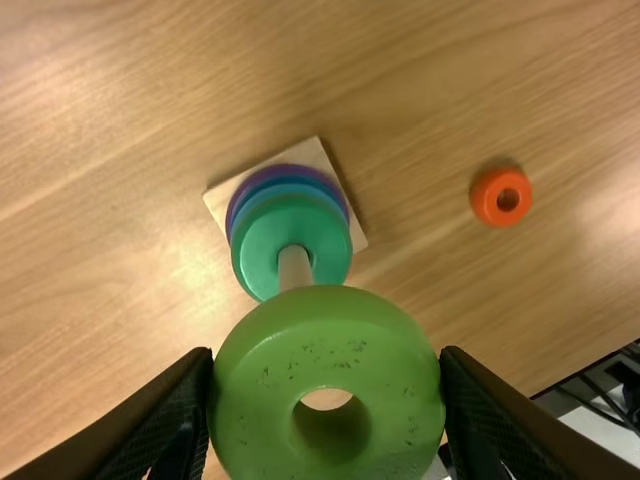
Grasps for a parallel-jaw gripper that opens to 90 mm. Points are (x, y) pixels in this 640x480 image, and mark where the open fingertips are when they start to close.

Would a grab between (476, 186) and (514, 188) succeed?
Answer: No

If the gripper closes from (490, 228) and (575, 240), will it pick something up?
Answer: No

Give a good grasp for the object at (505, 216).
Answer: [[480, 236], [509, 153]]

